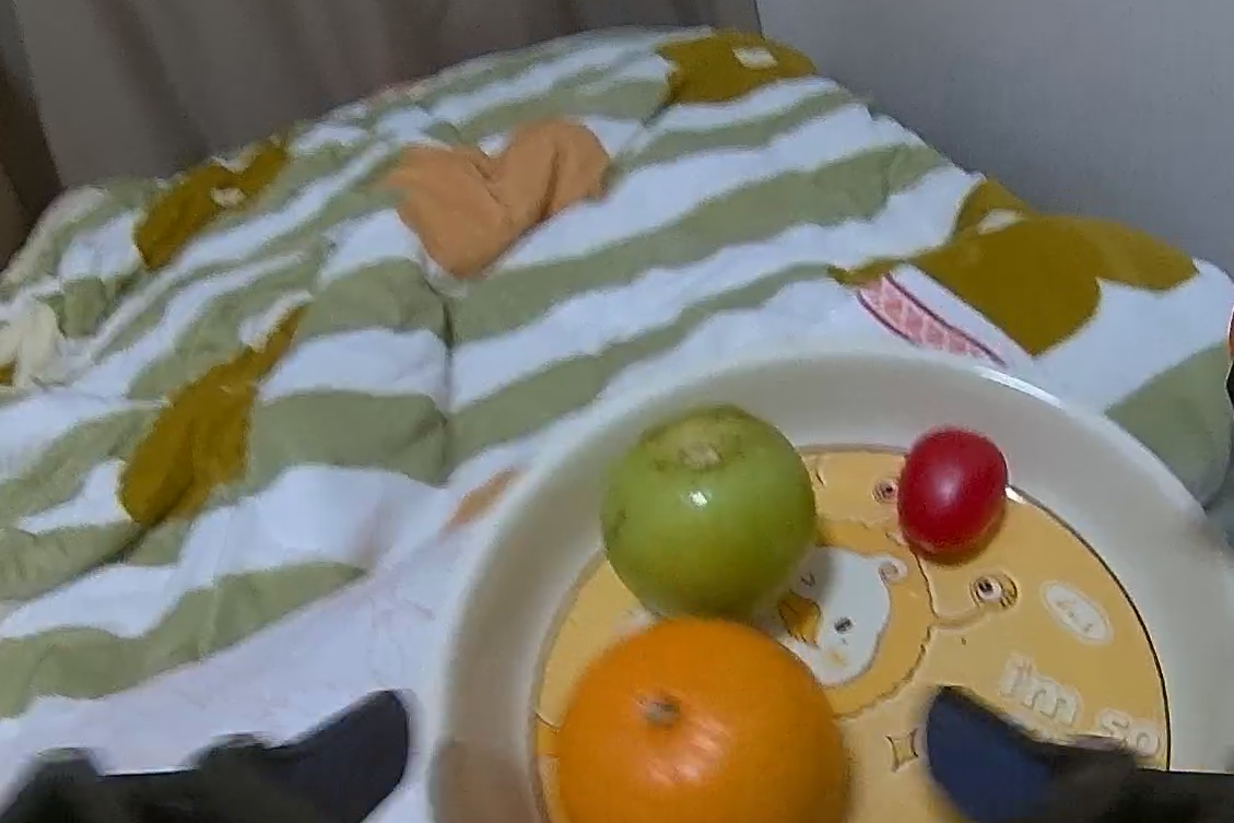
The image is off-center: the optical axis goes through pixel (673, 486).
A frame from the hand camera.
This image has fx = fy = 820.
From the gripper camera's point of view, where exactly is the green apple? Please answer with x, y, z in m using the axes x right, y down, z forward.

0.010, -0.002, 0.182

